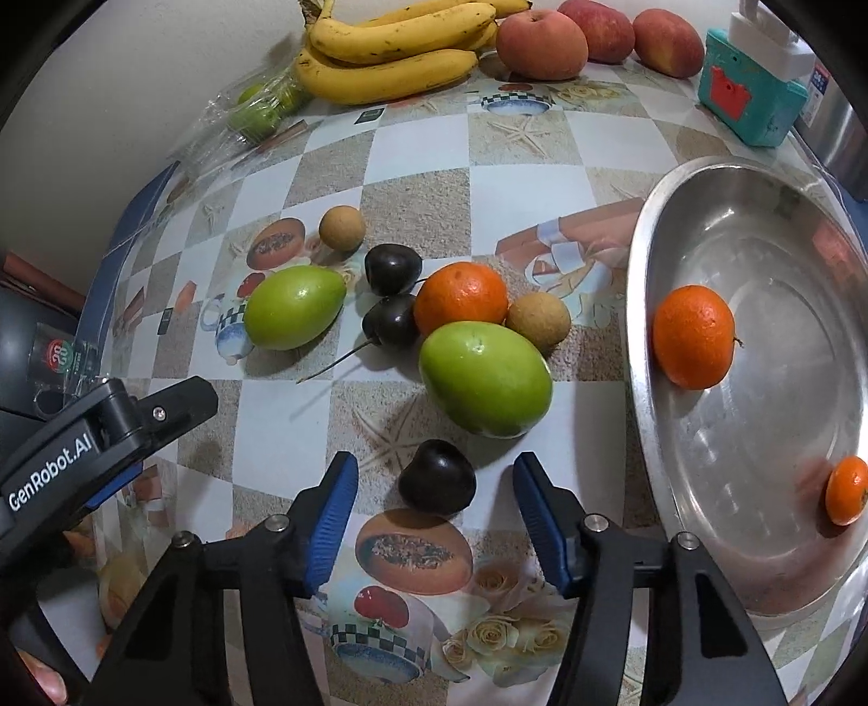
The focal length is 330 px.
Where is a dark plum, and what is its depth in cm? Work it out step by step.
Position in the image: (437, 485)
Opposite edges: (410, 462), (471, 502)
Span in pixels = sqrt((471 - 410)^2 + (502 - 462)^2) = 73 px
True span: about 2.7 cm
Depth = focal length * true span / span in pixels = 330 * 2.7 / 73 = 12.2 cm
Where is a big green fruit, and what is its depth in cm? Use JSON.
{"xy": [486, 379], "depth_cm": 9.2}
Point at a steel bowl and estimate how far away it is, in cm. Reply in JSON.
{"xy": [646, 261], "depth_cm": 9.9}
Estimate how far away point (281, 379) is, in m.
0.17
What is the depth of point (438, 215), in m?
0.16
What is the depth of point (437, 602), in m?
0.12
